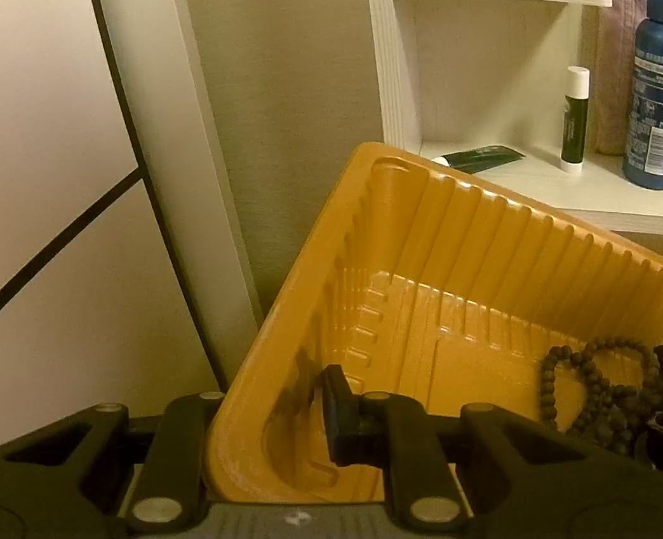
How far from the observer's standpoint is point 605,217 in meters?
0.227

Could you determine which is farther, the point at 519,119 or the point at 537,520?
the point at 519,119

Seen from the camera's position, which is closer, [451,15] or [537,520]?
[537,520]

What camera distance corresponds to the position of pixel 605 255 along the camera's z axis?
210 mm

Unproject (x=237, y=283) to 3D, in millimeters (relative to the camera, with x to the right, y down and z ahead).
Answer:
(-100, 14, 440)

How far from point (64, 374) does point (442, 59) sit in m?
0.392

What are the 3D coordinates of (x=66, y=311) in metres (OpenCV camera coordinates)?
(-0.216, 0.035, 0.296)

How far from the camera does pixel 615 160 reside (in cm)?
26.2

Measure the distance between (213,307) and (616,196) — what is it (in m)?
0.410

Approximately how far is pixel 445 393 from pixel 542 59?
0.244 m

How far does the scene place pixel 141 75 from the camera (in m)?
0.313

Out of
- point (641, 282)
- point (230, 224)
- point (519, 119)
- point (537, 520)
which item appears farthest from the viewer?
point (230, 224)

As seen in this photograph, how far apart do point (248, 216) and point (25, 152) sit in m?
0.234

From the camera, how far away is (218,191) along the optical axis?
0.378 m

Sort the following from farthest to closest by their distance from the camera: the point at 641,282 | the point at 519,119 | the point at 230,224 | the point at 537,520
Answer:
the point at 230,224 > the point at 519,119 > the point at 641,282 > the point at 537,520

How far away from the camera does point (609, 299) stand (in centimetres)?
22.1

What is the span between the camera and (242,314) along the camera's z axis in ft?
1.529

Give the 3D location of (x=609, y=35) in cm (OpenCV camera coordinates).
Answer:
(19.6, -16.2, 21.4)

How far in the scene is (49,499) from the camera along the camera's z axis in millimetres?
51

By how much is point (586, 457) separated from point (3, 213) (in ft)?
1.094

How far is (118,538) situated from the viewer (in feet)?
0.159

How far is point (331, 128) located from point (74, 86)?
22.4cm

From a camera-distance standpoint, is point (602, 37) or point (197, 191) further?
point (197, 191)
